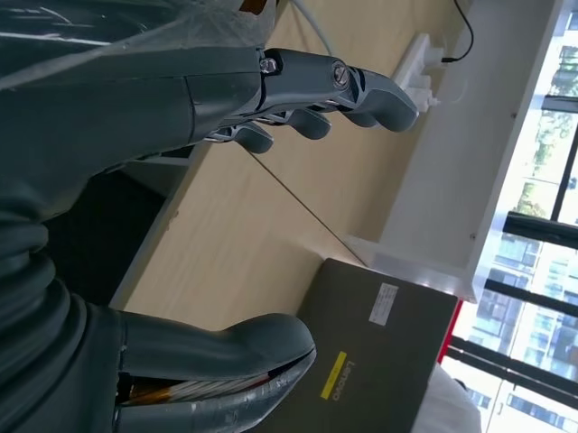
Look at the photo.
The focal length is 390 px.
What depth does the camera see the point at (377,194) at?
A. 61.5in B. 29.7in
B
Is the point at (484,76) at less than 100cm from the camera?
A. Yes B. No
A
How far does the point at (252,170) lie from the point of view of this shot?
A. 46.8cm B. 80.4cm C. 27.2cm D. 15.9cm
A
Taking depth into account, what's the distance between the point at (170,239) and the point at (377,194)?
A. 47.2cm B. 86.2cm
A
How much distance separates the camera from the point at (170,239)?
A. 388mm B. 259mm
A
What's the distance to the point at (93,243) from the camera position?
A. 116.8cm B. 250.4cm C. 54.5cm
A
